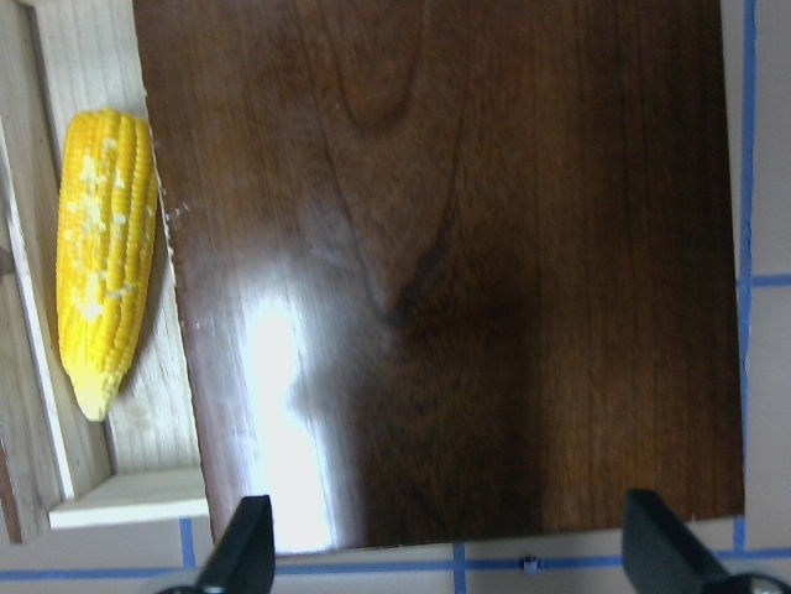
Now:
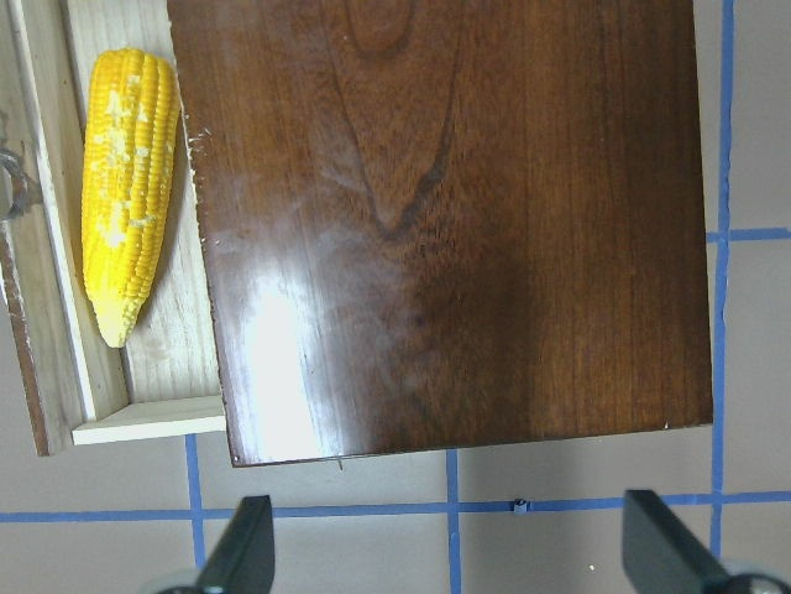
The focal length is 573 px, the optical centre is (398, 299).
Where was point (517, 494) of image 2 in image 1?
[526, 551]
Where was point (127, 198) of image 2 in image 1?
[104, 269]
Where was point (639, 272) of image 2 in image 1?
[662, 357]
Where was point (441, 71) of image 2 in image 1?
[443, 139]
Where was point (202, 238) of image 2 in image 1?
[181, 321]
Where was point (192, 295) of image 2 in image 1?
[177, 363]
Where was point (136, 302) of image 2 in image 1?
[116, 374]
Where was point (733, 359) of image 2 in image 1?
[753, 409]
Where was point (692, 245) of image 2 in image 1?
[723, 326]
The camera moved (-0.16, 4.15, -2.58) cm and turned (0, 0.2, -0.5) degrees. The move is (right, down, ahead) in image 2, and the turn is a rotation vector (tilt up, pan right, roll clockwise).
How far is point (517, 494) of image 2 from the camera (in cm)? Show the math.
Match in image 1: (526, 551)
Lens distortion: small
Corrected for the turn = (526, 551) rotated by (0, -0.2, 0.5) degrees = (522, 552)
Parallax in y = 552 - 494 = 58 px
Pixels from centre = 552 - 299 = 253 px
Depth = (focal length × move down - pixels from centre × move ahead) / parallax = (573 × 4.15 - 253 × (-2.58)) / 58 = (2377.95 - (-652.74)) / 58 = 3030.69 / 58 = 52.3 cm
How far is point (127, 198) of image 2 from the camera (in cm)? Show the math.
Match in image 1: (104, 269)
Lens distortion: small
Corrected for the turn = (104, 269) rotated by (0, -0.2, 0.5) degrees = (102, 266)
Parallax in y = 266 - 198 = 68 px
Pixels from centre = 266 - 299 = -33 px
Depth = (focal length × move down - pixels from centre × move ahead) / parallax = (573 × 4.15 - (-33) × (-2.58)) / 68 = (2377.95 - 85.14) / 68 = 2292.81 / 68 = 33.7 cm
